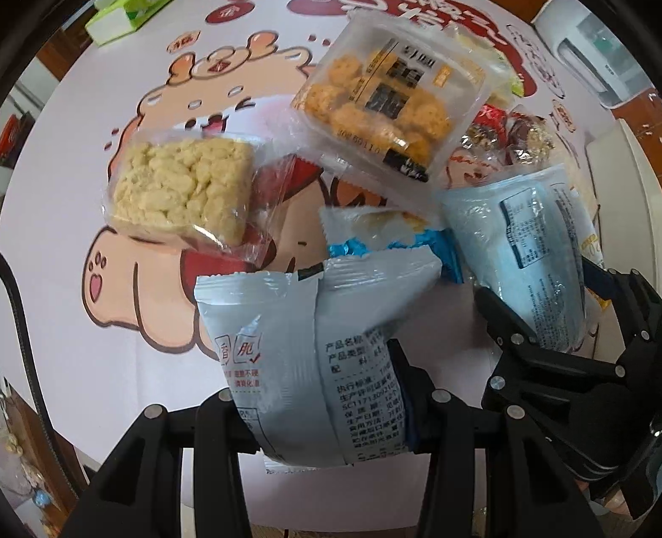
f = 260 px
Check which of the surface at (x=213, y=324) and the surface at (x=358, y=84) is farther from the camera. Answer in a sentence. It's the surface at (x=358, y=84).
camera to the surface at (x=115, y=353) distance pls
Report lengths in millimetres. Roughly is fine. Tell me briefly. Approximately 120 mm.
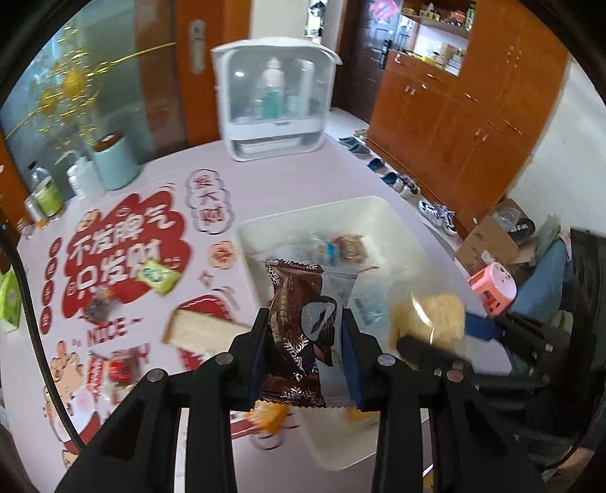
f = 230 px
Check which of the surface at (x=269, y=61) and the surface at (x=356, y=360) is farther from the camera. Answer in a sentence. It's the surface at (x=269, y=61).
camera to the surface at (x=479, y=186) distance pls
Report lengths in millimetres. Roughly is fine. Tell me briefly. Approximately 1215 mm.
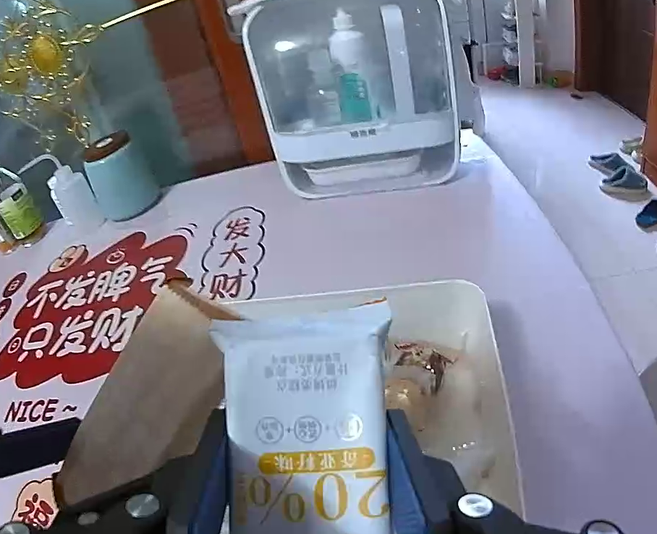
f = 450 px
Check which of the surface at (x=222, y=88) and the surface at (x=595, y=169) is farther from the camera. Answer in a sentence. It's the surface at (x=595, y=169).
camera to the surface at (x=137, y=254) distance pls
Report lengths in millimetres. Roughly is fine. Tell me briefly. Approximately 619 mm.
